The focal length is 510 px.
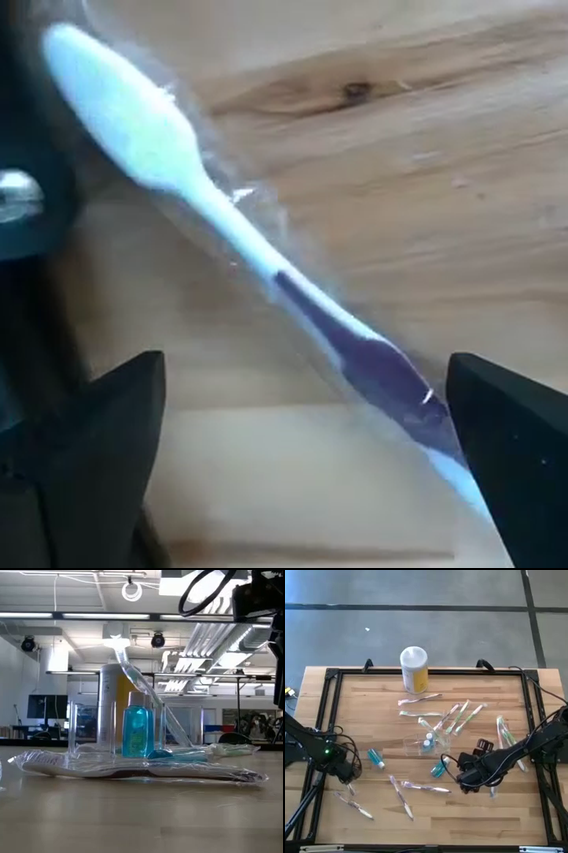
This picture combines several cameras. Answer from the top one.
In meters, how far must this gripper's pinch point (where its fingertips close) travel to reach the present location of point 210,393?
0.025

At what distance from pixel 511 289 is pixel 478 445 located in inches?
1.37

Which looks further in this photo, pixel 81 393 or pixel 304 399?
pixel 304 399

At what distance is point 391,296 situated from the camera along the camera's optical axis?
11.0 cm

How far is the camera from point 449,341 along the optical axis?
115 mm

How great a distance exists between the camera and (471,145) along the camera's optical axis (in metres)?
0.097

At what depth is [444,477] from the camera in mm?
130

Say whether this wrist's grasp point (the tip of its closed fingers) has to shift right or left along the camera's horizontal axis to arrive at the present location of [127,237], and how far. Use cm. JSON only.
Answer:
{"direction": "left", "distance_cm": 3.7}

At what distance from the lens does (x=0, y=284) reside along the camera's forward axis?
0.094 metres

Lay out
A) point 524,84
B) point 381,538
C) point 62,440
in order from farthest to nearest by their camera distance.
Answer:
1. point 381,538
2. point 524,84
3. point 62,440

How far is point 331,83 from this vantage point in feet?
0.302

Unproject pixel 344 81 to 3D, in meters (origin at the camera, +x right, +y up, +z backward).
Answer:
(0.011, 0.036, -0.092)

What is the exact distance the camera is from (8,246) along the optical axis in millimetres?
83

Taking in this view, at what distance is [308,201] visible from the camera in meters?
0.101

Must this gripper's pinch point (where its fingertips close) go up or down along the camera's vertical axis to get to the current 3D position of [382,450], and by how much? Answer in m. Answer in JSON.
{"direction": "down", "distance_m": 0.021}

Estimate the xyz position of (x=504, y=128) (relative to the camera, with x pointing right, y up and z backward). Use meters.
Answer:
(0.040, 0.028, -0.095)

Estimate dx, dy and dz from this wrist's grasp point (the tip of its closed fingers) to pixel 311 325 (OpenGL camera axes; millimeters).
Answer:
(2, 11, 0)

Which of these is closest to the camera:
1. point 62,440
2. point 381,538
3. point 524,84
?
point 62,440

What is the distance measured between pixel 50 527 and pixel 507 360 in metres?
0.097

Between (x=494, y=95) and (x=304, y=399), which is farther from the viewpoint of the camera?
(x=304, y=399)

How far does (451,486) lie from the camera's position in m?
0.131

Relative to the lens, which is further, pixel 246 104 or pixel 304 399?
pixel 304 399

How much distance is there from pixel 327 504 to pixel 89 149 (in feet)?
0.348

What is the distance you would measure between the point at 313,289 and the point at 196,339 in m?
0.029

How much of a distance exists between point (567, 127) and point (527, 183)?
1.2 cm

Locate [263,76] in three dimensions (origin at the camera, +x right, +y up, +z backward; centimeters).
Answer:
(-0.4, 3.7, -9.2)

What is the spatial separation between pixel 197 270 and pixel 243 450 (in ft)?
0.166
